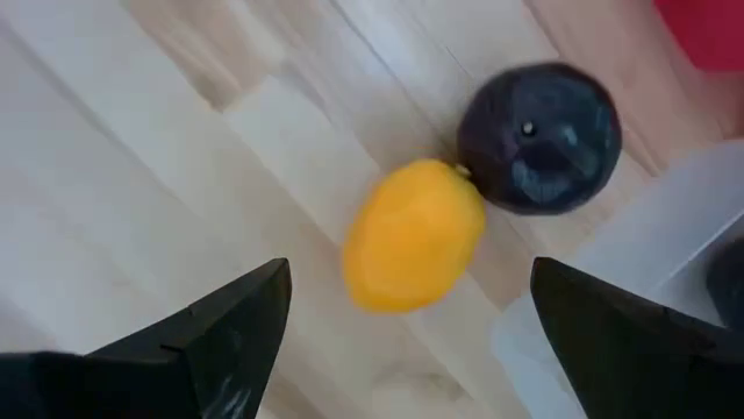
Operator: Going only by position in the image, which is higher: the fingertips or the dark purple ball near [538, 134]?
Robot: In the image, the dark purple ball near [538, 134] appears higher than the fingertips.
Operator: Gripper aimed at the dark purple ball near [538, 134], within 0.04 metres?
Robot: No.
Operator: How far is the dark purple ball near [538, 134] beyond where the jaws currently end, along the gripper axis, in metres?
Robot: Looks like 0.055 metres.
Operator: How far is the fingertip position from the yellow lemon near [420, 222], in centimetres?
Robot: It's 4.8 centimetres.
